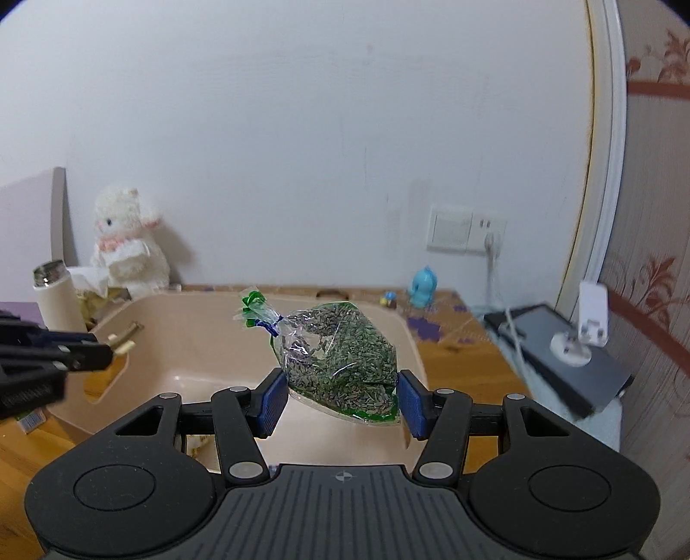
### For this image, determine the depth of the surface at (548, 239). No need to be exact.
Depth: 25 inches.

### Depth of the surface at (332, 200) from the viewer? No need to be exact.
Around 23 inches.

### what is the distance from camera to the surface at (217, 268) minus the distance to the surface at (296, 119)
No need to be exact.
That's about 5 inches.

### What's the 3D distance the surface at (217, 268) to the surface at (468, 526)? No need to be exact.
Around 26 inches, point to point.

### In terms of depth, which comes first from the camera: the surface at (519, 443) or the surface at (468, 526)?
It looks like the surface at (468, 526) is nearer.

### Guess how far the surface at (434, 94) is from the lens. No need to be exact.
Its depth is about 19 inches.

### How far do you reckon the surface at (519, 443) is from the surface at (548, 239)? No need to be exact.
Looks like 29 inches.

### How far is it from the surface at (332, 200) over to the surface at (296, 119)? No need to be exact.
roughly 7 inches

